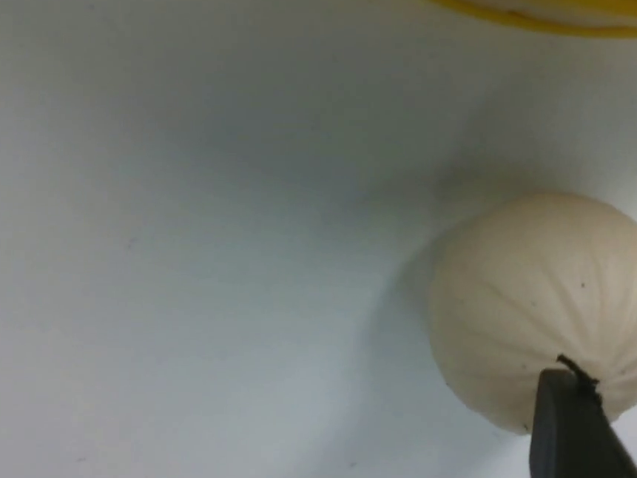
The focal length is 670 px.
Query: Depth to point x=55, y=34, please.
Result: Around 14.2 centimeters.
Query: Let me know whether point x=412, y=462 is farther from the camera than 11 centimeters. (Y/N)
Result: Y
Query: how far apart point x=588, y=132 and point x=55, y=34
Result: I get 11.3 centimeters.
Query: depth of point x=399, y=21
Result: That's 13.9 centimeters.
